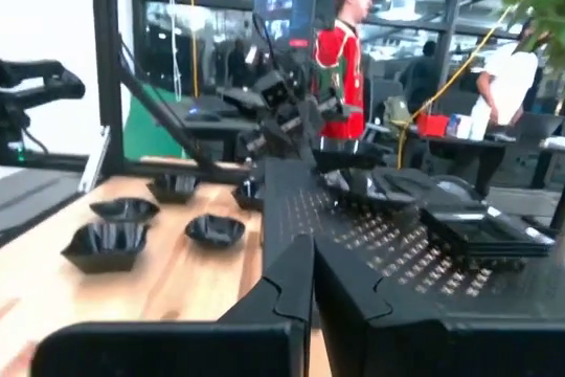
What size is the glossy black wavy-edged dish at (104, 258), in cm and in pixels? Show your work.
Real size ~ 8.9 cm
Opposite edges: (66, 247), (143, 247)
Size in the image = 143 - 66 = 77 px
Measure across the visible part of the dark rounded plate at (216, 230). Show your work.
Real size ~ 8.2 cm
Opposite edges: (186, 227), (242, 236)
Size in the image = sqrt((242 - 186)**2 + (236 - 227)**2) = 57 px
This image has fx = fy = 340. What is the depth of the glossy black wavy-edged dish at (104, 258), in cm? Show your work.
Distance from the camera = focal length * real size / size in the image = 340 * 8.9 / 77 = 39.3 cm
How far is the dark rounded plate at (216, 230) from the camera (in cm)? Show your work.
Distance from the camera = focal length * real size / size in the image = 340 * 8.2 / 57 = 48.9 cm
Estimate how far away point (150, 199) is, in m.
0.637
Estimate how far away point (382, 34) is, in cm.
327.3
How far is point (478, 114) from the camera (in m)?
2.375
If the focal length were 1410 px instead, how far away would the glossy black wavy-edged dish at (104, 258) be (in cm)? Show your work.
Distance from the camera = focal length * real size / size in the image = 1410 * 8.9 / 77 = 163.0 cm
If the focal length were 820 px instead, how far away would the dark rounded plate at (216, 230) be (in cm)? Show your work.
Distance from the camera = focal length * real size / size in the image = 820 * 8.2 / 57 = 118.0 cm
